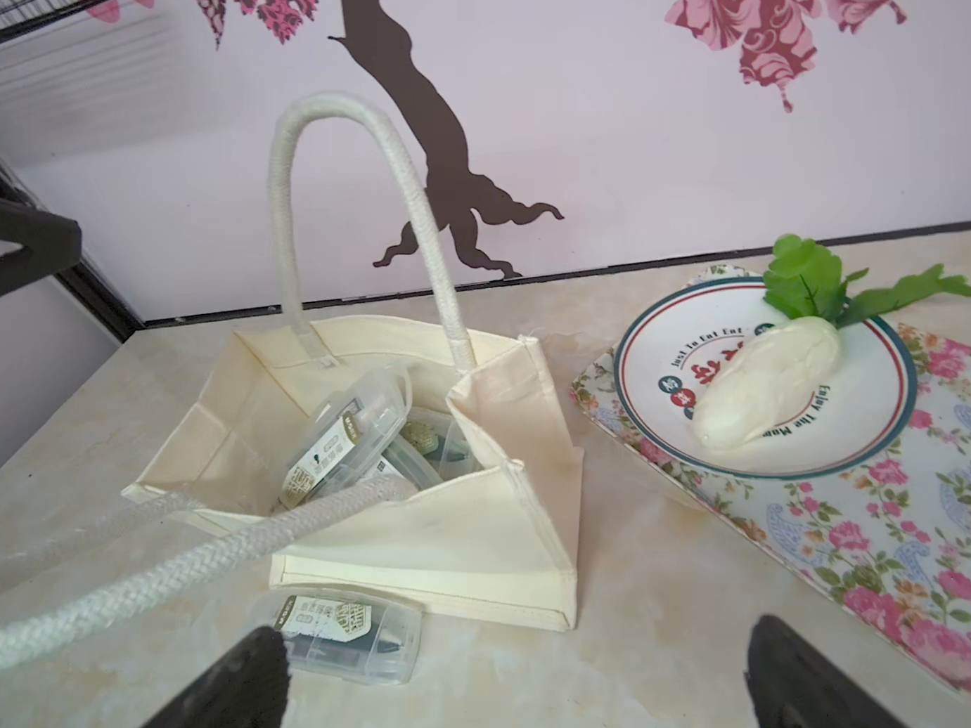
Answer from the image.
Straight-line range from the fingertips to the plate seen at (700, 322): 15 in.
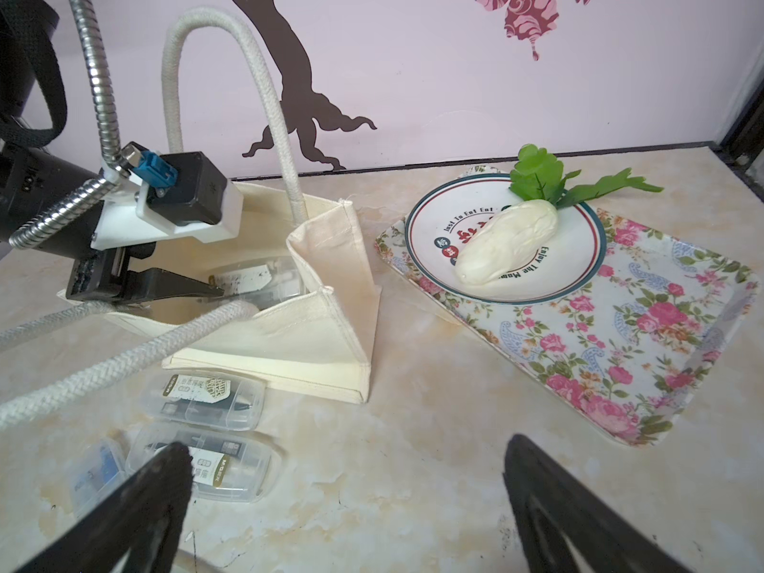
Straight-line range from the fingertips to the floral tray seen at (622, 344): 12 in.
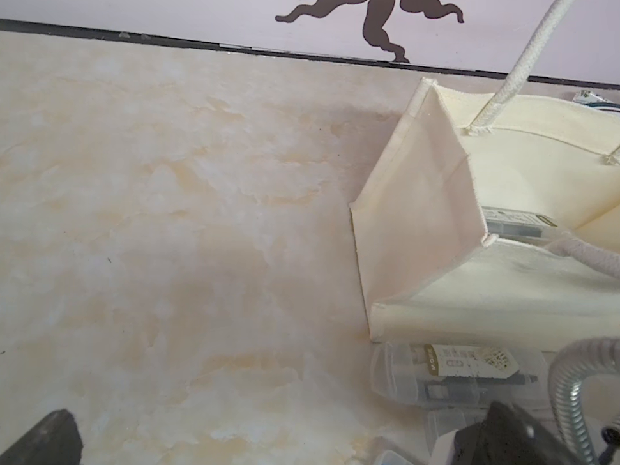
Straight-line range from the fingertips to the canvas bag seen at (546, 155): 13 in.
